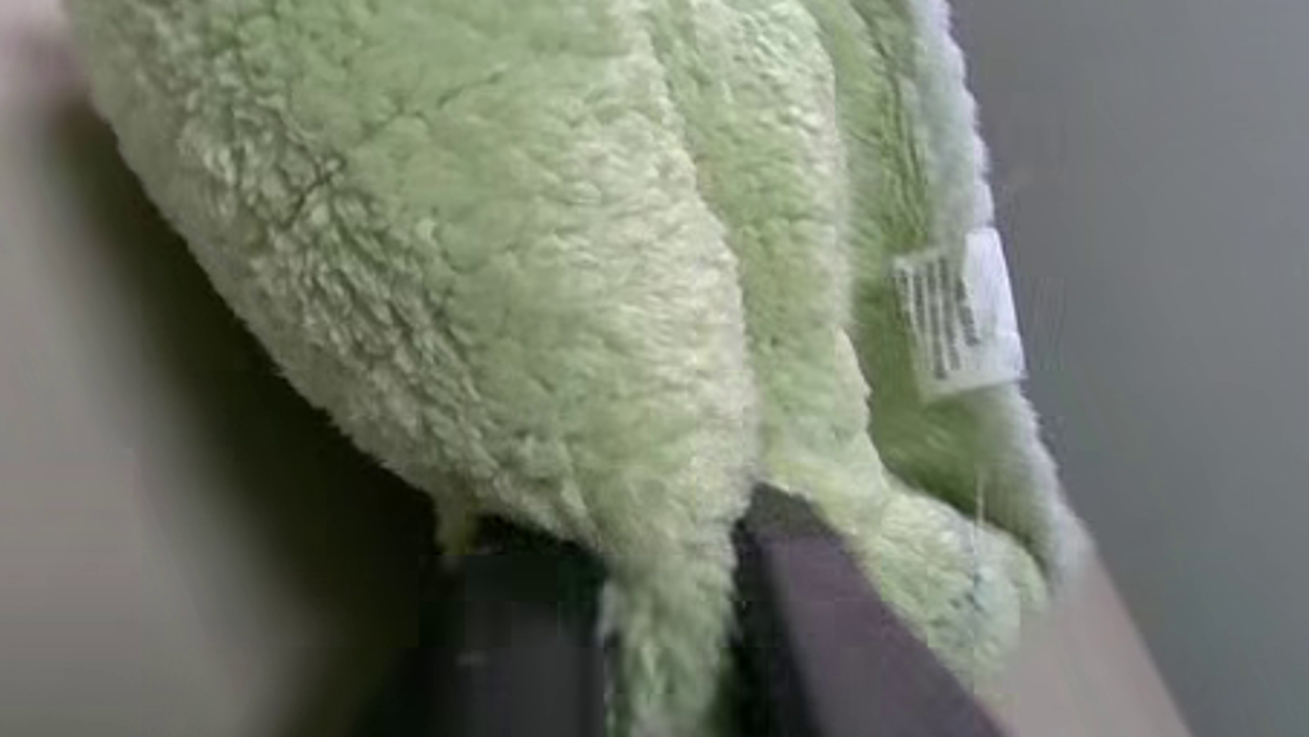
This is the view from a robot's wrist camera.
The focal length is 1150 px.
**Jaw opening for the white tag?**
12 millimetres.

**From the camera, how far is the white tag?
A. 211 millimetres
B. 134 millimetres
C. 84 millimetres
D. 53 millimetres**
B

